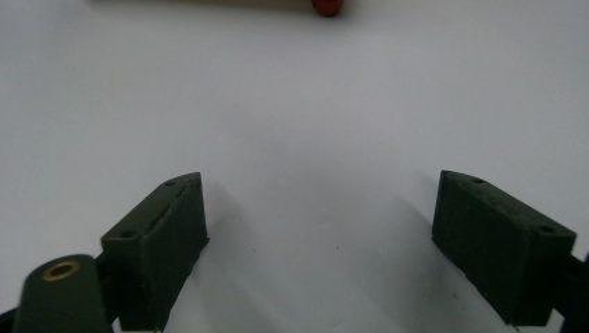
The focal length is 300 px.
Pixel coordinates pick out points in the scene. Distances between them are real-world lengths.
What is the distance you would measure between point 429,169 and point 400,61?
65 millimetres

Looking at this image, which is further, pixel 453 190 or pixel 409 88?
pixel 409 88

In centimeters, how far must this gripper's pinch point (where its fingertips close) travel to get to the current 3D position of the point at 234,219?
3.5

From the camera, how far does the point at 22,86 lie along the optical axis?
0.490ft

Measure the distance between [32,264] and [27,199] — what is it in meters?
0.05

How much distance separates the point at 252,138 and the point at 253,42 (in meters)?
0.06

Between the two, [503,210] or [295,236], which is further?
[295,236]

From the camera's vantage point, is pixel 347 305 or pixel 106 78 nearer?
pixel 347 305

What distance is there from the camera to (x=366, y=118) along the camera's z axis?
145mm

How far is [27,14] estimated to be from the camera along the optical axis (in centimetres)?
17.0

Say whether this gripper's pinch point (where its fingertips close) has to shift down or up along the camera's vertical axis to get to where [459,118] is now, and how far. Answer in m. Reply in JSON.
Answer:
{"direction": "up", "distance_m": 0.030}

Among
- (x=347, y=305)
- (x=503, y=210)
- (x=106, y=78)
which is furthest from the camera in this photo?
(x=106, y=78)

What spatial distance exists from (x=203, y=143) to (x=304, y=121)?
48 mm

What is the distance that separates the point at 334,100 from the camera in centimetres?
14.9

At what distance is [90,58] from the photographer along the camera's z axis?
0.16m

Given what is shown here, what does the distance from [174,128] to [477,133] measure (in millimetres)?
142

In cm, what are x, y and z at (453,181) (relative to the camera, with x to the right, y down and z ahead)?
(4.6, 0.4, 8.7)

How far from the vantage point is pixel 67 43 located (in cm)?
16.3

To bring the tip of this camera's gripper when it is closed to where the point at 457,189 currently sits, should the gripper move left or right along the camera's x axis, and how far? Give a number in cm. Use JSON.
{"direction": "right", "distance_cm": 3.8}

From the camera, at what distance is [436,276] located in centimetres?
10.9

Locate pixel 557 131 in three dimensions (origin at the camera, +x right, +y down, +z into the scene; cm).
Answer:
(12.6, -1.7, 14.3)

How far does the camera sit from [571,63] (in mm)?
165

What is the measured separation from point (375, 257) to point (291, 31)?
0.422 ft

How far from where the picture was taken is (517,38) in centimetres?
17.3

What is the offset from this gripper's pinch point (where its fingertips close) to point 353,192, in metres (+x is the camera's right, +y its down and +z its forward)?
(0.016, 0.004, 0.016)

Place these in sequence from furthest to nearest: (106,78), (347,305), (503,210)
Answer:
1. (106,78)
2. (347,305)
3. (503,210)

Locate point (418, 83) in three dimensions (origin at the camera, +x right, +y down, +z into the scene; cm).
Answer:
(6.4, -4.2, 15.5)
